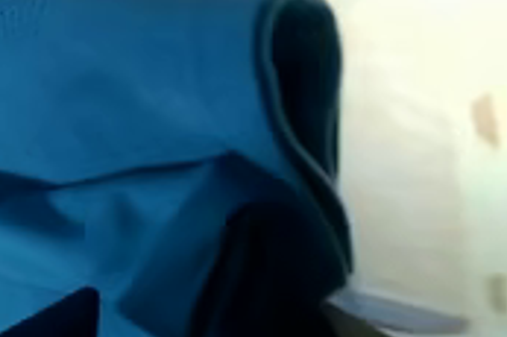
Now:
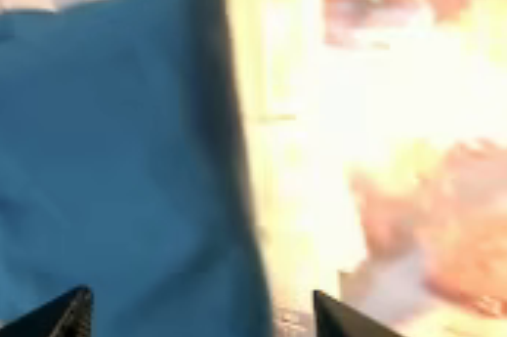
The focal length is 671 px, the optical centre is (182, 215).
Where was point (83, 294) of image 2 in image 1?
on the gripper
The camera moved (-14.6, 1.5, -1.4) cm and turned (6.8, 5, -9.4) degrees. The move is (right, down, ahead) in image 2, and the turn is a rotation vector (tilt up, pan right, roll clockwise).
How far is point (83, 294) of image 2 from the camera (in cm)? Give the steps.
Same point in image 1: it moves with the camera, so can't triangulate
Estimated depth ≈ 16.1 cm
